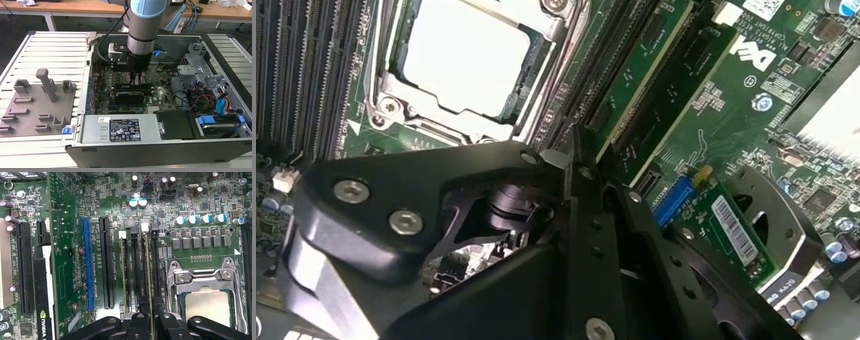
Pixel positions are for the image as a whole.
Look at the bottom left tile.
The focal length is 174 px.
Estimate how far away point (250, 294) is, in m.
0.18
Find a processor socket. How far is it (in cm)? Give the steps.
Position in the image: (205, 301)
Endpoints: (185, 301), (229, 308)
Apparent size = sqrt((229 - 185)**2 + (308 - 301)**2) = 45 px
Physical size ~ 4.4 cm
Distance = focal length * physical size / apparent size = 174 * 4.4 / 45 = 17.0 cm
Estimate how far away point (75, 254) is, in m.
0.14
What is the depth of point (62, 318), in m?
0.11
